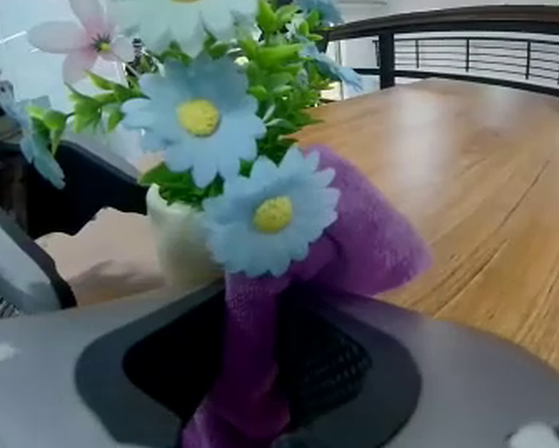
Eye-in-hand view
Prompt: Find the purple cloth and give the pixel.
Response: (x=359, y=236)

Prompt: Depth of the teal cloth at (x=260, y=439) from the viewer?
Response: I'd need a view that shows the teal cloth, and this one doesn't.

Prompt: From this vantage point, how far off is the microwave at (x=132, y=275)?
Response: I can't find the microwave in this picture.

